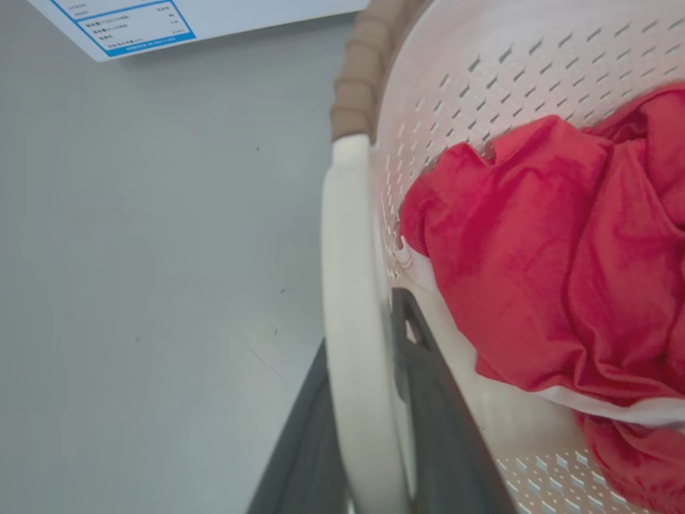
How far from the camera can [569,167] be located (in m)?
0.173

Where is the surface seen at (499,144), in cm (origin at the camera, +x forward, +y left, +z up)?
(17.8, -8.3, 6.0)

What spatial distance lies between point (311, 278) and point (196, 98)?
139 mm

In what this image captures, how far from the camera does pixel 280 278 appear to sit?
9.00 inches

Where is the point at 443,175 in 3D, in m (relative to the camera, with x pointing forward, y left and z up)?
(0.185, -0.054, 0.044)

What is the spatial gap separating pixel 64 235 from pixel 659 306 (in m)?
0.342

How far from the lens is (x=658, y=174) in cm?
15.0

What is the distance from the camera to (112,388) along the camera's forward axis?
9.36 inches

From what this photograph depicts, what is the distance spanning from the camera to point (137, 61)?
241 mm

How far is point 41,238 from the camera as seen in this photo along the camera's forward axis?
245 mm

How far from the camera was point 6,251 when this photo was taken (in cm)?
24.7

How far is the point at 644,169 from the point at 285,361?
0.746 feet

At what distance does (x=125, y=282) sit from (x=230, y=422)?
0.111 m

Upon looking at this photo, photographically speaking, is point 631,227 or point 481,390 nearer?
point 631,227

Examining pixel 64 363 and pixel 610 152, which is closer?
pixel 610 152

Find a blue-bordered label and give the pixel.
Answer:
(136, 28)

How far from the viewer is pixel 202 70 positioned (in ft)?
0.774
